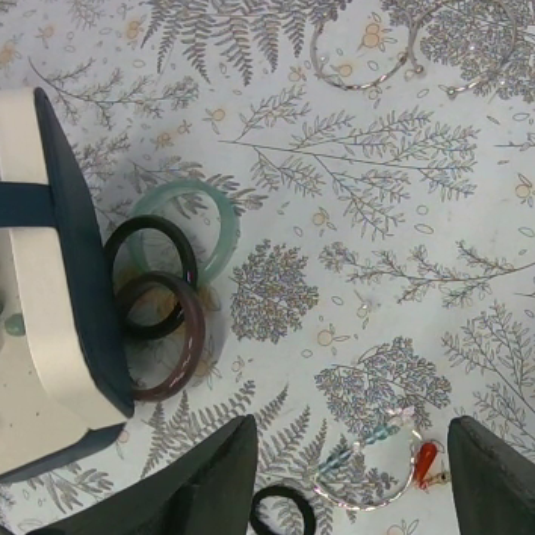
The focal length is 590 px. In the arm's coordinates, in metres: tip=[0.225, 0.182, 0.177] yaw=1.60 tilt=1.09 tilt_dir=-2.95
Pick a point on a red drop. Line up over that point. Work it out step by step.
Red drop: at (426, 463)
Going straight down, the gripper lands at: (453, 449)
Offset right in the image ~ -0.012 m
Offset up in the image ~ -0.008 m
Image right, in the arm's axes = (cos(yaw), sin(yaw)) = (cos(1.60), sin(1.60)) = (-0.029, 1.000)
Image up, in the arm's axes = (-sin(yaw), cos(yaw)) = (-1.000, -0.029)
Move = offset right * image right + offset up * image up = -0.012 * (-0.029, 1.000) + (-0.008) * (-1.000, -0.029) = (0.008, -0.012) m
Target = tip + move = (0.225, 0.182) + (0.008, -0.012) = (0.233, 0.170) m
Distance to move = sqrt(0.008**2 + (-0.012)**2) = 0.014 m
Lined up to begin with (within 0.02 m)? 0.014 < 0.02, so yes
